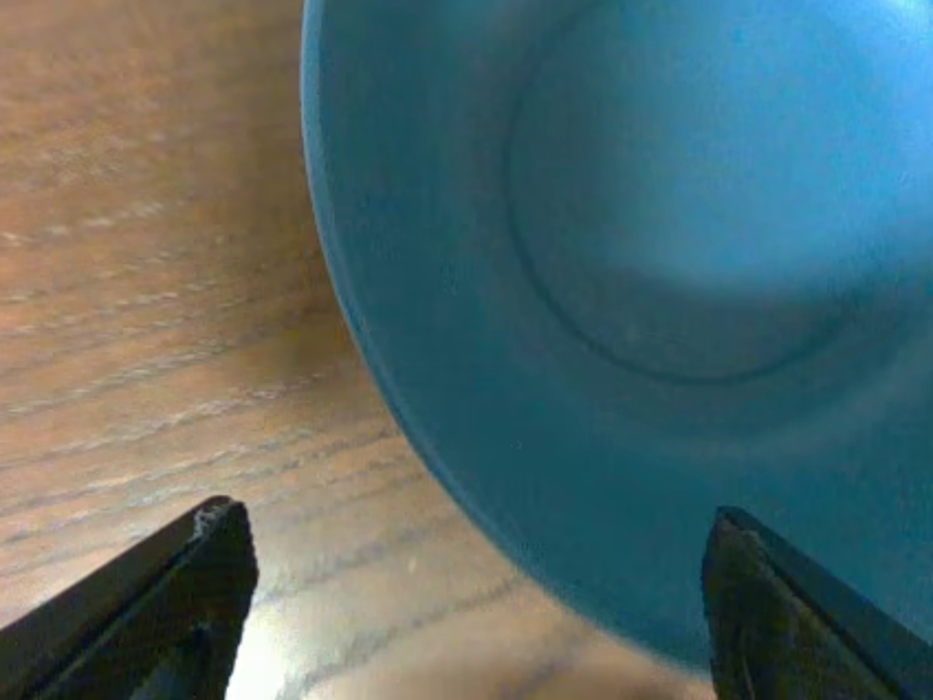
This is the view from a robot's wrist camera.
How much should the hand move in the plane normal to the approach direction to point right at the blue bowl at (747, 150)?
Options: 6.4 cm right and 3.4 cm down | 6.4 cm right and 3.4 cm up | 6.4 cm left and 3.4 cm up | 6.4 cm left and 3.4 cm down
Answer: 6.4 cm right and 3.4 cm up
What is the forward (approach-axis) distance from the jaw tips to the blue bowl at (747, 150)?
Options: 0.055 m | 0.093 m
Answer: 0.093 m
